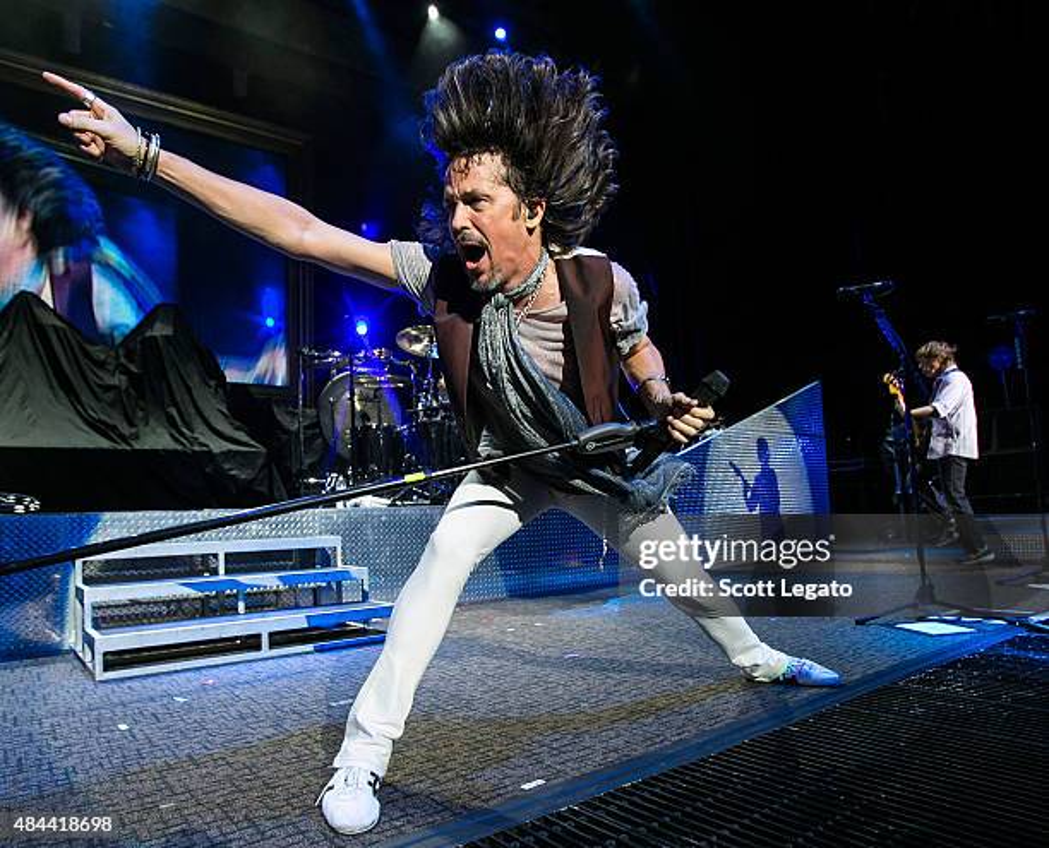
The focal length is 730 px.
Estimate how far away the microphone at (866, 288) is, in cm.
436.7
